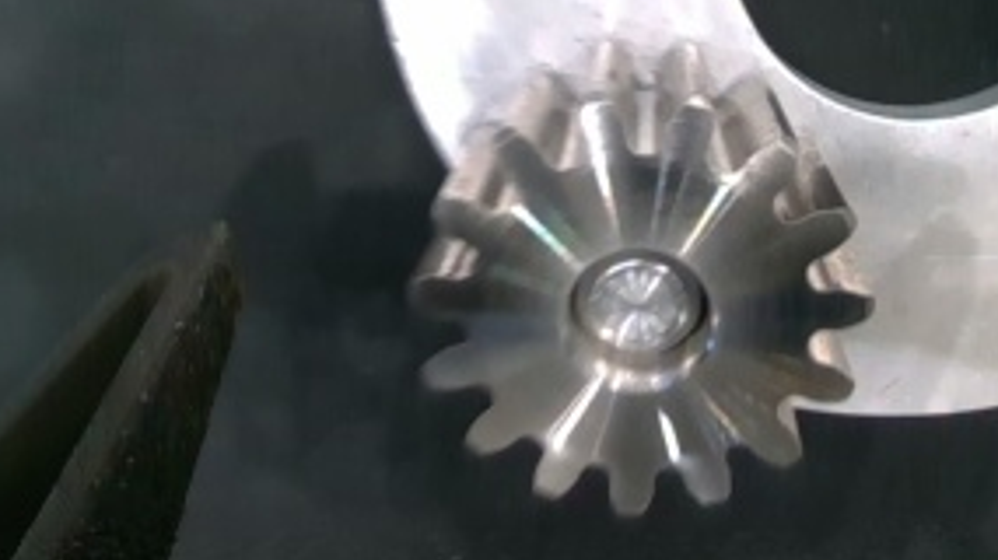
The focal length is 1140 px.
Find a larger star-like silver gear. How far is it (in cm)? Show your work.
Location: (642, 323)
Edge pixels: (487, 389), (822, 165)
Size in pixels = √((822 − 487)² + (389 − 165)²) = 403 px
Actual size ≈ 4.2 cm
Distance = focal length × actual size / size in pixels = 1140 × 4.2 / 403 = 11.9 cm
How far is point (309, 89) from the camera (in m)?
0.16
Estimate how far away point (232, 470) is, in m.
0.18
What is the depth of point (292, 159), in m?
0.16
